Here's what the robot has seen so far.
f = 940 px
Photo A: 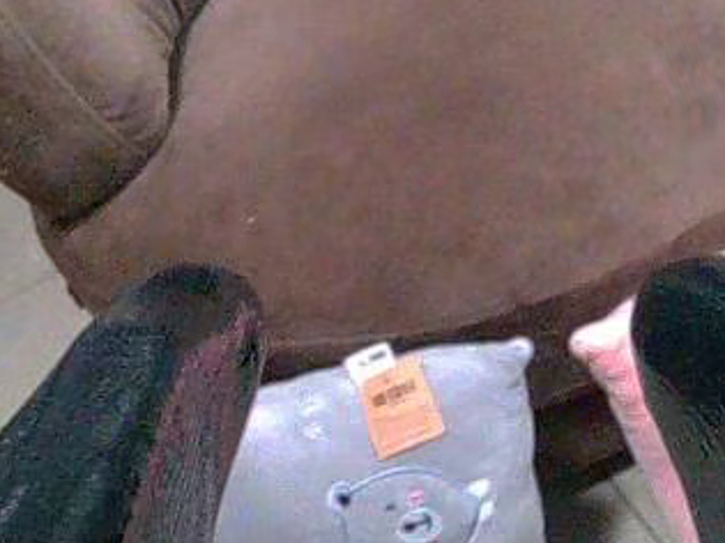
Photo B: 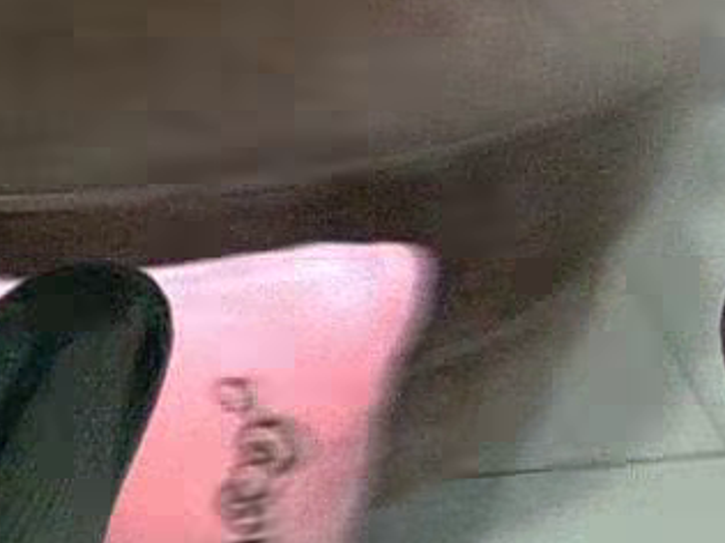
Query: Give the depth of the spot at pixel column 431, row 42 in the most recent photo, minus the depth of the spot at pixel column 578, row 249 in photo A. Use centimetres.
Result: -20.8 centimetres.
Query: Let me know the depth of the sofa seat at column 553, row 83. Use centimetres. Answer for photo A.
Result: Approximately 63.1 centimetres.
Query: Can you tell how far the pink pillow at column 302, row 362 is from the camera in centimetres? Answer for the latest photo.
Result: Approximately 31.1 centimetres.
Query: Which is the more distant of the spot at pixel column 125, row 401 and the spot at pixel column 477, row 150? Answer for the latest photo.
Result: The spot at pixel column 477, row 150.
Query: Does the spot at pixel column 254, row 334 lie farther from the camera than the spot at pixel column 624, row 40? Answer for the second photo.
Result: No.
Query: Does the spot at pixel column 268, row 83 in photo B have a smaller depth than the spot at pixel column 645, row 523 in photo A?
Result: Yes.
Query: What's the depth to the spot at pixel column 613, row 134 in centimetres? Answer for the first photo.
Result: Approximately 61.0 centimetres.
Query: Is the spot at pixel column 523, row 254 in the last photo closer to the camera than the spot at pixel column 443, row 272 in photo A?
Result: Yes.
